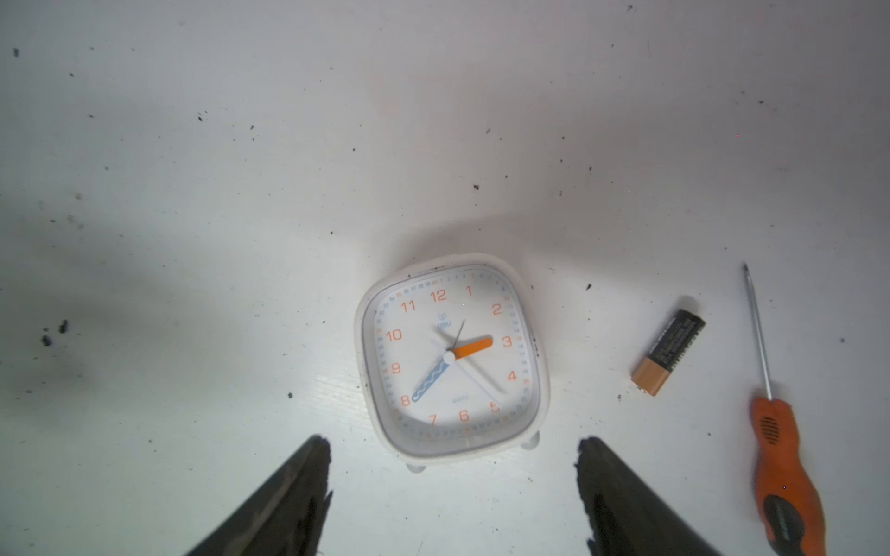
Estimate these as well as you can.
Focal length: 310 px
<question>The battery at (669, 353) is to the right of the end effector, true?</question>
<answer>Yes</answer>
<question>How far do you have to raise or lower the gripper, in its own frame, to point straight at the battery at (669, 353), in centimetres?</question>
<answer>You'd move 2.4 cm down.</answer>
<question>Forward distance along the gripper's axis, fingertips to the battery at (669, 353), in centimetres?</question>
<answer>The battery at (669, 353) is 7.4 cm ahead.</answer>
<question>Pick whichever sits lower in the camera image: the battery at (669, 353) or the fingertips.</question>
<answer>In the camera image, the fingertips appear lower than the battery at (669, 353).</answer>
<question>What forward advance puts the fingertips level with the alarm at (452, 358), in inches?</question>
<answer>Around 2.3 in forward.</answer>
